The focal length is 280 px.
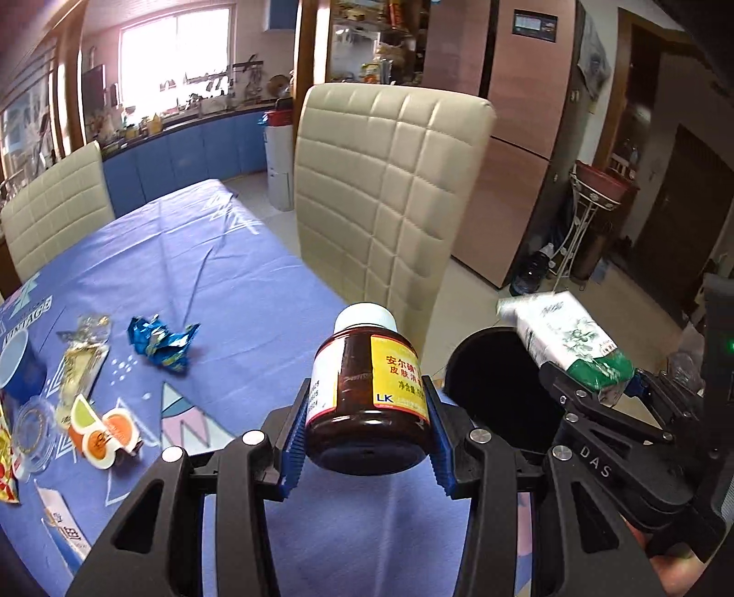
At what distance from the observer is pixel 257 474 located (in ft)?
0.211

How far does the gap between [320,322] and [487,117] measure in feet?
0.954

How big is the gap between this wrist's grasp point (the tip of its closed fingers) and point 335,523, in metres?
0.092

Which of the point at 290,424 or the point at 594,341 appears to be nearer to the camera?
the point at 290,424

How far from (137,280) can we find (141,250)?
0.273 ft

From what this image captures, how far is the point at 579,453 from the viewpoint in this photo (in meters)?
0.088

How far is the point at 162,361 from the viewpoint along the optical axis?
0.177m

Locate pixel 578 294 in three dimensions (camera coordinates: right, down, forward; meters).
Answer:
(1.479, -0.128, 1.568)

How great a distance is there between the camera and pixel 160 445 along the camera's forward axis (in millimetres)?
148

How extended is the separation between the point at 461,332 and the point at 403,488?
1180 mm

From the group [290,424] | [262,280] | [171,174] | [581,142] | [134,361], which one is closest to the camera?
[290,424]

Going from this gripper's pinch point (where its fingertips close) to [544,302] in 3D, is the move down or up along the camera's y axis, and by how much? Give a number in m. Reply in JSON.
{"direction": "up", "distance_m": 0.043}

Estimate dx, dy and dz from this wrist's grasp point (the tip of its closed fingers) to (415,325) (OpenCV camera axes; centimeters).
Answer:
(8.1, -1.2, 33.3)

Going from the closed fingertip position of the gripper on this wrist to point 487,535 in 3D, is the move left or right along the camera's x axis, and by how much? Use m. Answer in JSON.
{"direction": "right", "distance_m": 0.025}

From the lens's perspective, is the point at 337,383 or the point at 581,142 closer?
the point at 337,383

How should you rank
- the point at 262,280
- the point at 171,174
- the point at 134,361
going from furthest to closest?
the point at 171,174 → the point at 262,280 → the point at 134,361

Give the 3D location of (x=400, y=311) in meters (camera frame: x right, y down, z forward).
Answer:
(0.055, -0.001, 0.461)

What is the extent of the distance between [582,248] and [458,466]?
6.756ft

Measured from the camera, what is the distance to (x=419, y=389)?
9.4 centimetres

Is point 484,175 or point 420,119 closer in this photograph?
point 420,119

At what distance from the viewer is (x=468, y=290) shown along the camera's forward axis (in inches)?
57.80

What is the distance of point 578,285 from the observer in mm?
1638

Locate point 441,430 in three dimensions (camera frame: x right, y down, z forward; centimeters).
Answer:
(2.4, 3.8, 8.3)

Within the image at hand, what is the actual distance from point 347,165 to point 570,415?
1.511ft

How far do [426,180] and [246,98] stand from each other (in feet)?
11.363

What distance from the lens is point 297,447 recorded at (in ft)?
0.273

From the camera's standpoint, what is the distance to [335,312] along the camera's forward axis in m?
0.255
